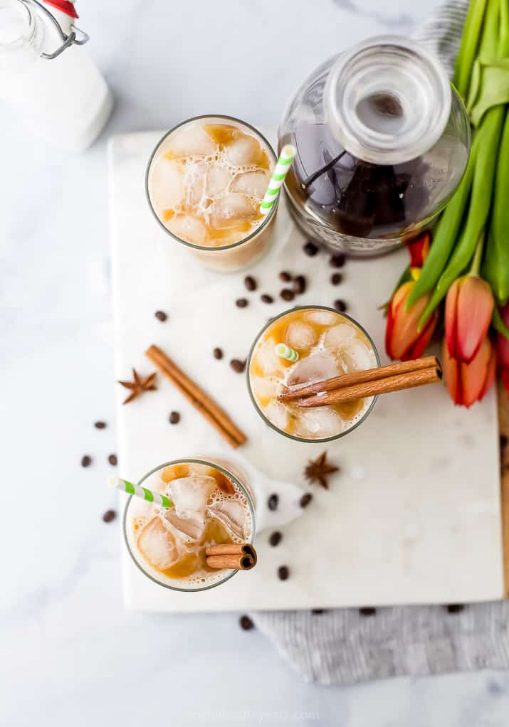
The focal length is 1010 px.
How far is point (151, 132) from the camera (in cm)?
72.0
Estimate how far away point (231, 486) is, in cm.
65.7
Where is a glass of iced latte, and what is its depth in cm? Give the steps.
Pixel: (213, 190)
Edge pixels: (194, 119), (235, 269)
Span in the image = sqrt((235 - 194)^2 + (269 - 119)^2) = 156 px
Actual span: about 10.1 cm
Distance = focal length * actual span / span in the image = 1010 * 10.1 / 156 = 65.4 cm
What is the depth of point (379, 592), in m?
0.712
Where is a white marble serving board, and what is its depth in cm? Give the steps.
Pixel: (385, 462)
Edge pixels: (109, 164), (465, 600)
Span in the image = sqrt((465 - 109)^2 + (600 - 164)^2) = 563 px
Actual span: about 39.9 cm
Distance = focal length * actual span / span in the image = 1010 * 39.9 / 563 = 71.6 cm
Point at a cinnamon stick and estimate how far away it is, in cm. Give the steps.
Pixel: (361, 376)
Edge pixels: (277, 397), (438, 359)
Span in the image = sqrt((438 - 277)^2 + (397 - 359)^2) = 165 px
Actual span: about 9.9 cm
Distance = focal length * actual span / span in the image = 1010 * 9.9 / 165 = 60.6 cm
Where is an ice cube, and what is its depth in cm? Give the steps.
Pixel: (158, 543)
Edge pixels: (148, 522), (168, 567)
Span in the image = sqrt((168 - 148)^2 + (567 - 522)^2) = 49 px
Actual span: about 3.2 cm
Distance = focal length * actual span / span in the image = 1010 * 3.2 / 49 = 66.0 cm
